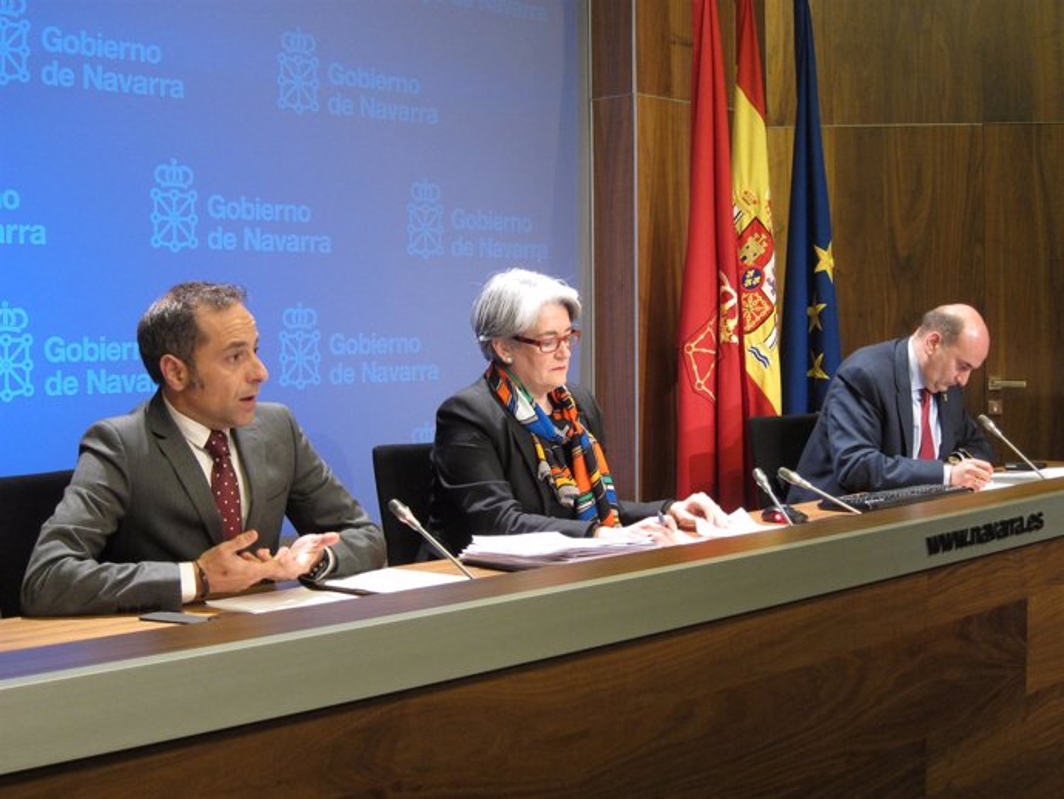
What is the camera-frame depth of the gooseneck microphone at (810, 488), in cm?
298.0
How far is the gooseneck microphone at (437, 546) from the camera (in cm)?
240.1
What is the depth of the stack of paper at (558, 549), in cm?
260.0
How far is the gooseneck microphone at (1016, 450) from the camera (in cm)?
415.2
